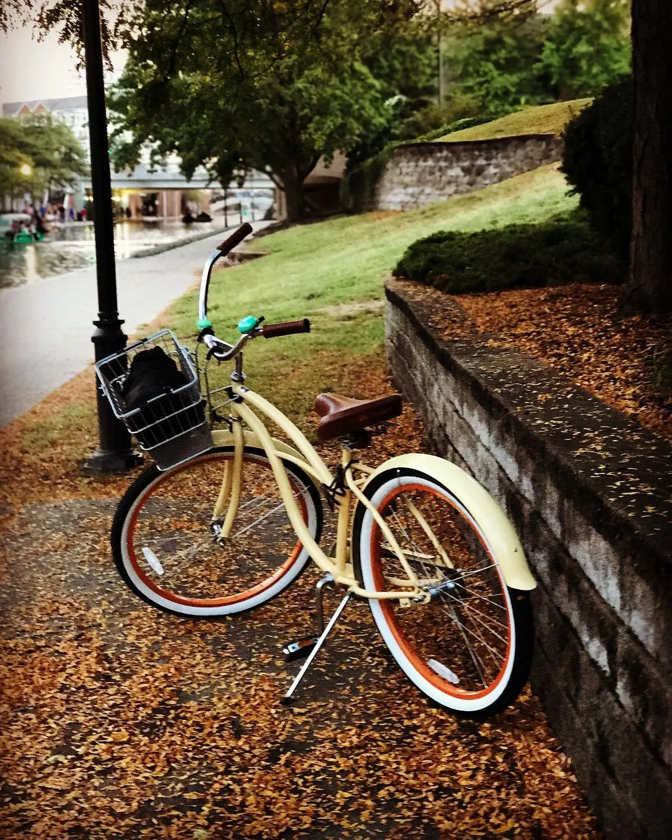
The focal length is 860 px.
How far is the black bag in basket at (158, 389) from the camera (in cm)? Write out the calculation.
Edges: (136, 353), (178, 436)
Physical size ~ 31.1 cm
Size in pixels = sqrt((178 - 136)**2 + (436 - 353)**2) = 93 px
Distance from the camera = focal length * physical size / size in pixels = 860 * 31.1 / 93 = 287.6 cm
